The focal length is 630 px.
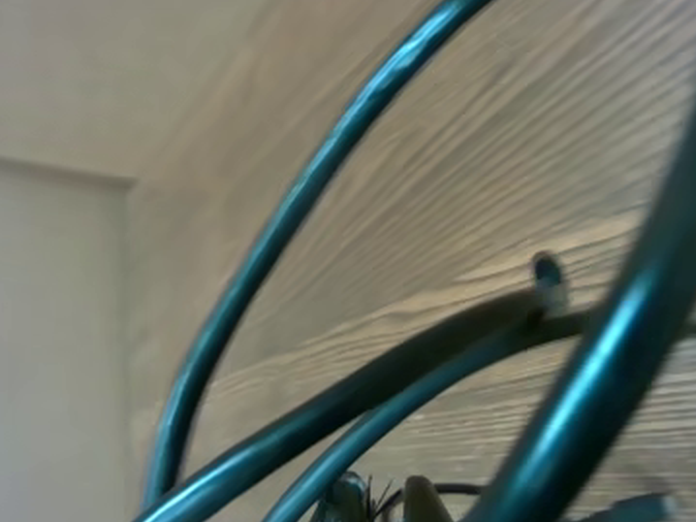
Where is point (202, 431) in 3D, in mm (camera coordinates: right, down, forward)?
(-169, 200, 749)

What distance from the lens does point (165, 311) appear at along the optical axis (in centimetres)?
89.5

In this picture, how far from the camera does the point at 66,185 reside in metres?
1.06

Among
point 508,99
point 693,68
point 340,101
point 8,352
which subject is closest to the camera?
point 693,68

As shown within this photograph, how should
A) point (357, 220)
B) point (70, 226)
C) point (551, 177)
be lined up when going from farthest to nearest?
point (70, 226)
point (357, 220)
point (551, 177)

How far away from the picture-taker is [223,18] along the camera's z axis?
718 mm

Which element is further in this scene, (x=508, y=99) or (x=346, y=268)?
(x=346, y=268)

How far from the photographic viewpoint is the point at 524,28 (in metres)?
0.38

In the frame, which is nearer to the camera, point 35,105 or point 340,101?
point 340,101

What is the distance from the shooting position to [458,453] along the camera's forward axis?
1.306 feet

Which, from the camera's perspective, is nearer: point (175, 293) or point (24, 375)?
point (175, 293)

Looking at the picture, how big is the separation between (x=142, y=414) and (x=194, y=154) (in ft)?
1.27

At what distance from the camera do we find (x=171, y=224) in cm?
89.9

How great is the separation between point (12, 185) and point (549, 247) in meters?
0.92

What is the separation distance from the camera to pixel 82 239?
1.04m

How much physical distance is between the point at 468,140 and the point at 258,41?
0.37m

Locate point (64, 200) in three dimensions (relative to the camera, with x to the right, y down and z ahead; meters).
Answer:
(-0.451, -0.096, 1.048)

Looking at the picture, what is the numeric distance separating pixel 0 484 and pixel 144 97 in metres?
0.56

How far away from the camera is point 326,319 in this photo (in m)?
0.54

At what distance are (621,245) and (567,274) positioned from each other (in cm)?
3.6

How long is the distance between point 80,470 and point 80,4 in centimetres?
63.7

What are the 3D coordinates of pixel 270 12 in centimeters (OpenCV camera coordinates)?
(-8.1, -26.4, 68.3)

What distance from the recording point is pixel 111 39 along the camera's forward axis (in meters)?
0.74
